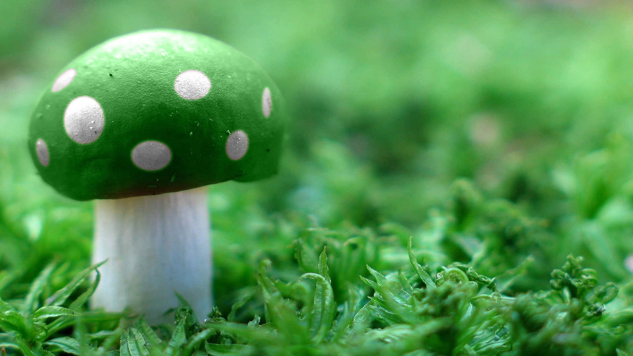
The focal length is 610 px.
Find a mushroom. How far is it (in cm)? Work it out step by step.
Pixel: (155, 156)
Edges: (132, 308), (175, 32)
Size in pixels = √((175 − 132)² + (308 − 32)²) = 279 px
Actual size ≈ 3.7 cm
Depth = focal length × actual size ÷ size in pixels = 610 × 3.7 ÷ 279 = 8.1 cm
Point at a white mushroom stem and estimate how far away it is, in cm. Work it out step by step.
Pixel: (153, 254)
Edges: (136, 311), (172, 193)
Size in pixels = √((172 − 136)² + (311 − 193)²) = 123 px
Actual size ≈ 1.8 cm
Depth = focal length × actual size ÷ size in pixels = 610 × 1.8 ÷ 123 = 8.9 cm
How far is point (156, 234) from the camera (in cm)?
8.8
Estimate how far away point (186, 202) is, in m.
0.089
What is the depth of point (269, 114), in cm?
8.5
